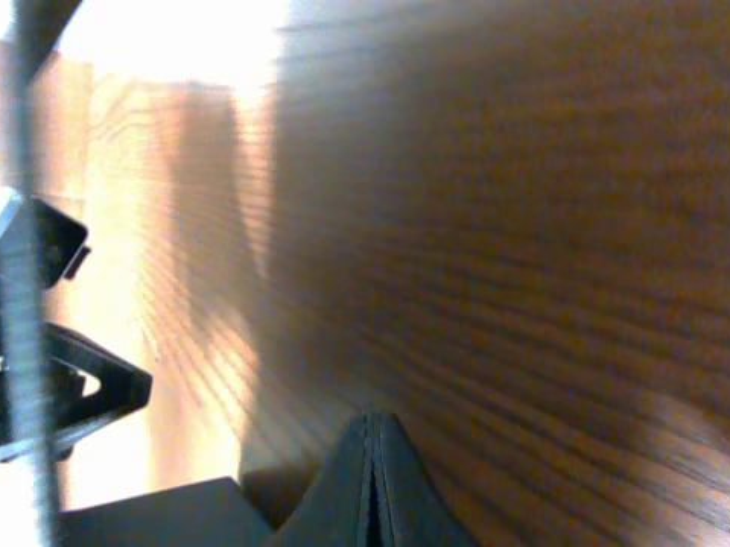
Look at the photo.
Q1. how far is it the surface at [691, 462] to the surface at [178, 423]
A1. 32.7 cm

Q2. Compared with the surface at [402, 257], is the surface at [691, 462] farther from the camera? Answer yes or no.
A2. no

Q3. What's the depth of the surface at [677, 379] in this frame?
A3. 9.6 cm

